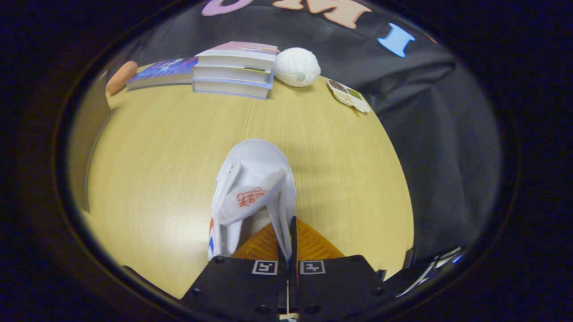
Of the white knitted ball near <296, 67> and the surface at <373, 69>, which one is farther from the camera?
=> The surface at <373, 69>.
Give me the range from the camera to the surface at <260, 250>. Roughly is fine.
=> Approx. 89mm.
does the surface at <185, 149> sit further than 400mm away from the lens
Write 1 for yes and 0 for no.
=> 0
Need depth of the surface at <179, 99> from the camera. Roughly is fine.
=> Approx. 197mm.
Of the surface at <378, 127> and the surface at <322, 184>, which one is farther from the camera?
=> The surface at <378, 127>.
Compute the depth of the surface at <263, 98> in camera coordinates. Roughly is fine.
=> Approx. 272mm.
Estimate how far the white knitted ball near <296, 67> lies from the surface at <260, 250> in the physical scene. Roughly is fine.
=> Approx. 375mm.
